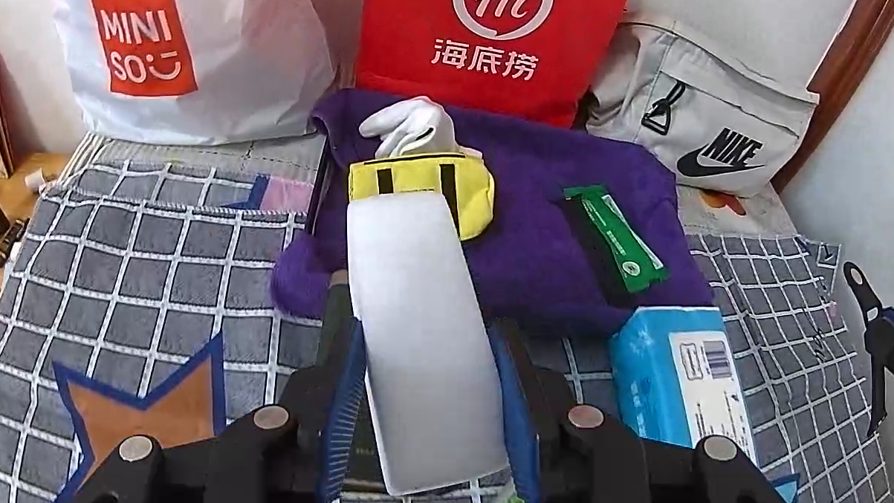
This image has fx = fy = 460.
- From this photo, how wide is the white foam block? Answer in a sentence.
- For the white foam block, the width is 2.9 centimeters.
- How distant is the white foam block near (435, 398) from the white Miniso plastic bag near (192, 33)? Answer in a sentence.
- The real-world distance between the white Miniso plastic bag near (192, 33) and the white foam block near (435, 398) is approximately 28.2 centimeters.
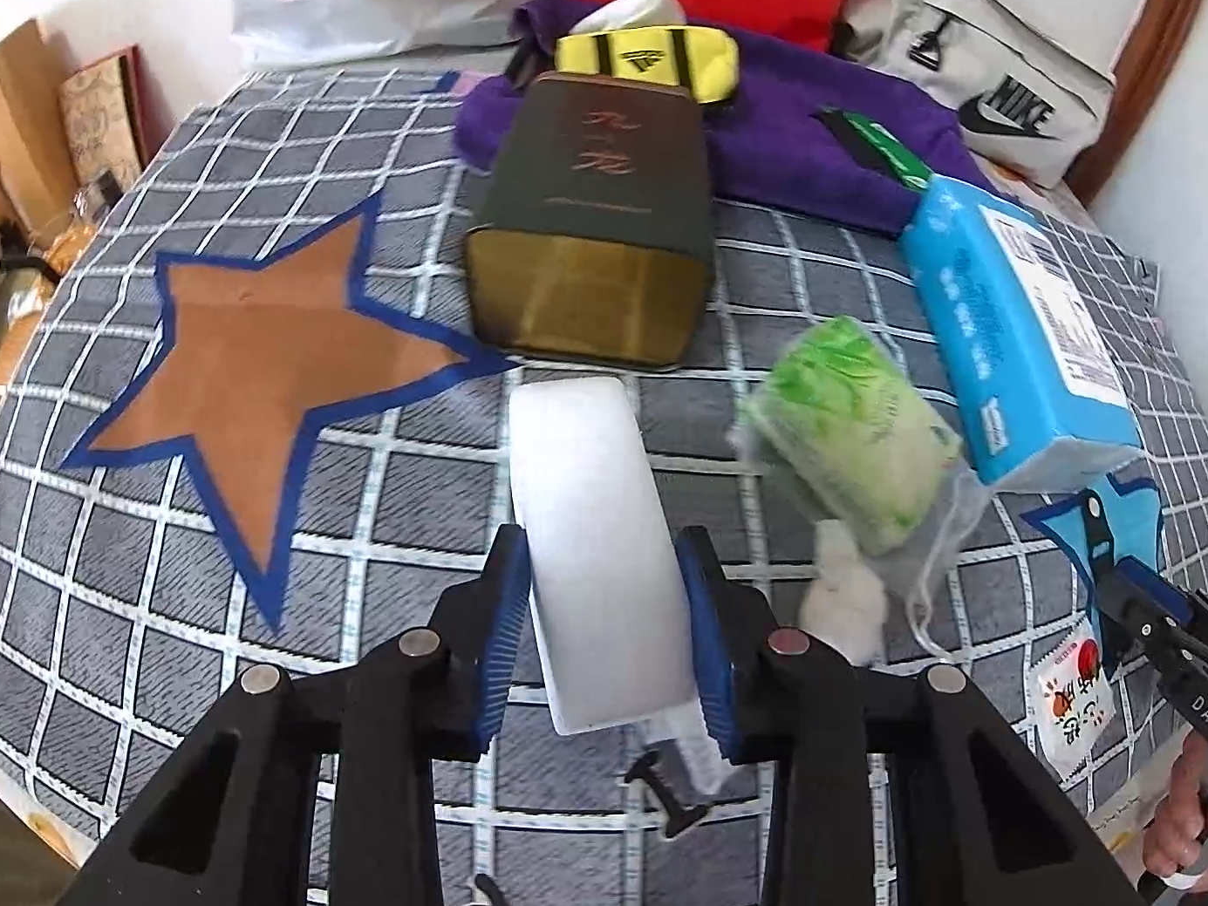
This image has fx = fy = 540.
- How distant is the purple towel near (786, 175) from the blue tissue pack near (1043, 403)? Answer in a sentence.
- The real-world distance between the blue tissue pack near (1043, 403) and the purple towel near (786, 175) is approximately 16.7 centimeters.
